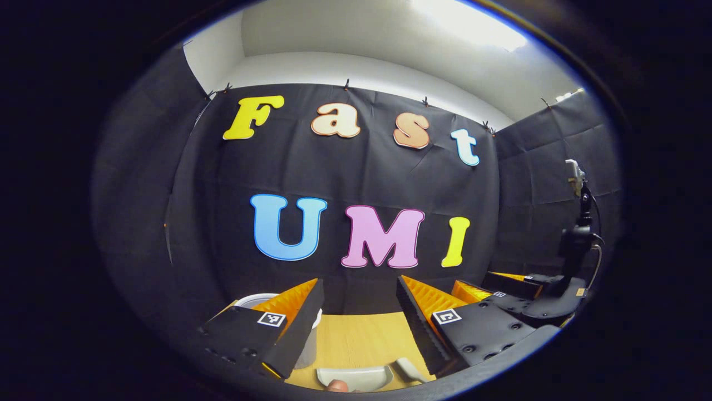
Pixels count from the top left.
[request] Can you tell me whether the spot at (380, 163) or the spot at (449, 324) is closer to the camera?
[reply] The spot at (449, 324).
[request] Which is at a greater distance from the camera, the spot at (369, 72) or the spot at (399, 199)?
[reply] The spot at (369, 72).
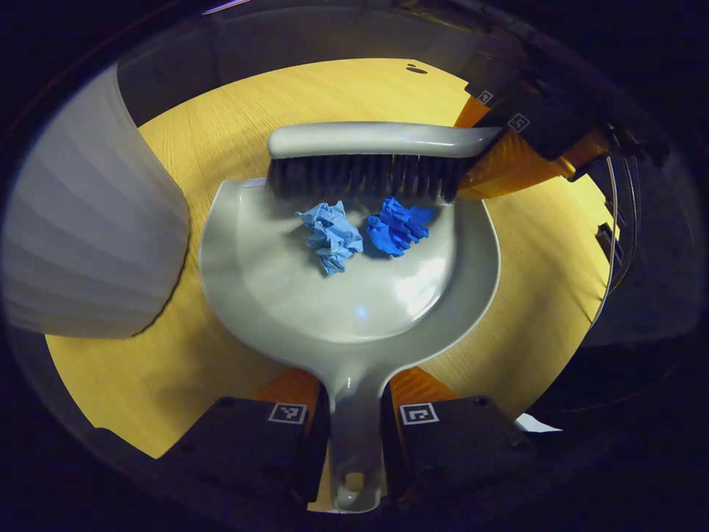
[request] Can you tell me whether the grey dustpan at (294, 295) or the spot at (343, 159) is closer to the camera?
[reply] The spot at (343, 159).
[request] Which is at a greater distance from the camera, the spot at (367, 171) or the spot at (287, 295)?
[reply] The spot at (287, 295).
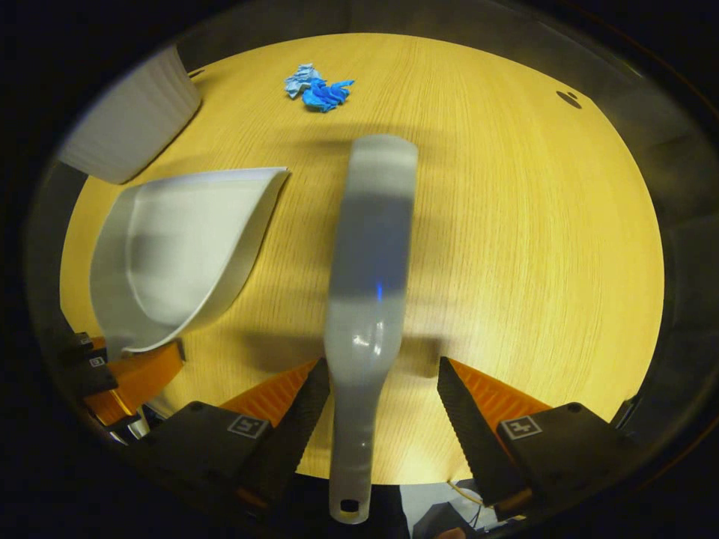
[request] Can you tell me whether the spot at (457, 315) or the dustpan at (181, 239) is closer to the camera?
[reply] The spot at (457, 315).
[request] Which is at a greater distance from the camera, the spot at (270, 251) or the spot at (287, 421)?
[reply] The spot at (270, 251).
